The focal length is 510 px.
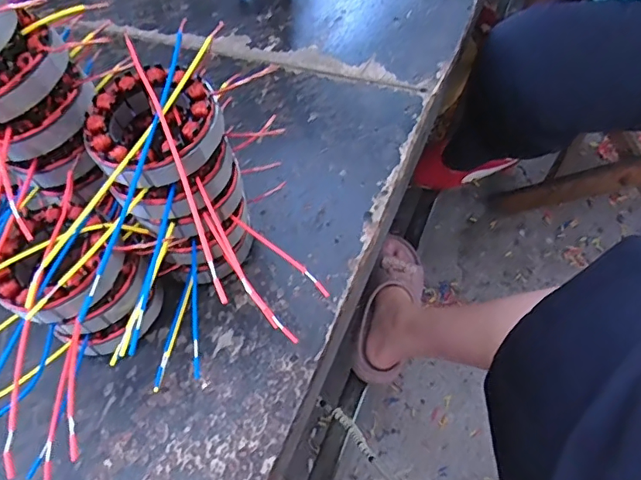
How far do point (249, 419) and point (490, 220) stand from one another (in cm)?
85.8

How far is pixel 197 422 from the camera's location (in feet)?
1.207

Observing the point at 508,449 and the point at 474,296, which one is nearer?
the point at 508,449

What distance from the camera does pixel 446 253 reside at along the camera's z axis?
3.466 feet

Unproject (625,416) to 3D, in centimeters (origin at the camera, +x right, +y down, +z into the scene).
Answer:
(24.6, 14.3, 40.9)

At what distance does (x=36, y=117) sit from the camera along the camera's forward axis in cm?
34.5

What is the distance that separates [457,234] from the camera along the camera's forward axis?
3.540 ft

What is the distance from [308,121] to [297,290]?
21.3 cm

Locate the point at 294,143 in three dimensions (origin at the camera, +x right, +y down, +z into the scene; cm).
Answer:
(-2.7, -10.1, 53.1)

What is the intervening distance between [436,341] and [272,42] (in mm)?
434

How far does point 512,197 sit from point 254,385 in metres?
0.860

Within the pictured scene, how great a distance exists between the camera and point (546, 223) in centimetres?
106.3

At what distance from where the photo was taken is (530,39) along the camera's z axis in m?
0.636

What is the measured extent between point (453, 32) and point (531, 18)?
10.4 cm

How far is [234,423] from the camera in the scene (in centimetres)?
36.4

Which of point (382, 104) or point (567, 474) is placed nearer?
point (567, 474)

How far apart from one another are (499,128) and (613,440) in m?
0.467

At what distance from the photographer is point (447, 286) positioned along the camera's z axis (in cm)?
101.9

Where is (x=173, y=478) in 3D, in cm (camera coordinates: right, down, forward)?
(-10.1, 16.3, 34.6)

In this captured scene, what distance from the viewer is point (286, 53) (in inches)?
24.38

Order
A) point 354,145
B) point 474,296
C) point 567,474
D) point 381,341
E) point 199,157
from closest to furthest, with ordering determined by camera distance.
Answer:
point 199,157
point 567,474
point 354,145
point 381,341
point 474,296

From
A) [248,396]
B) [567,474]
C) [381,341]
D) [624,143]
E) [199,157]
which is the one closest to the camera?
[199,157]
